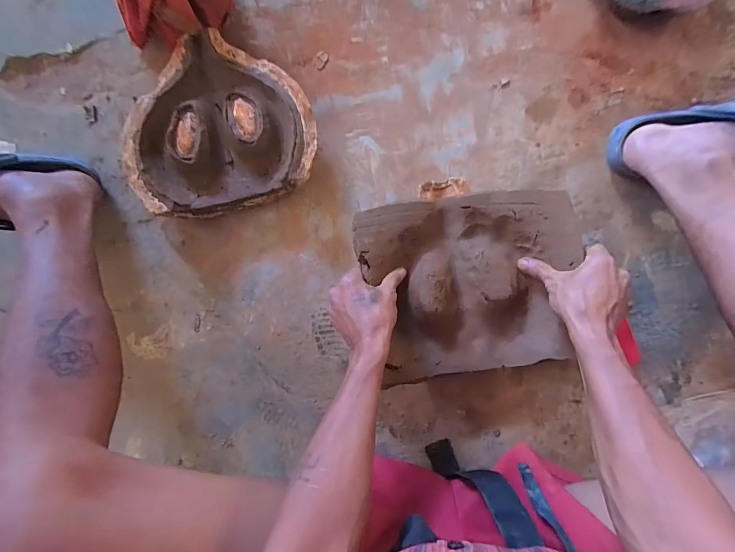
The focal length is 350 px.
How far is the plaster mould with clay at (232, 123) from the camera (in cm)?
53.5
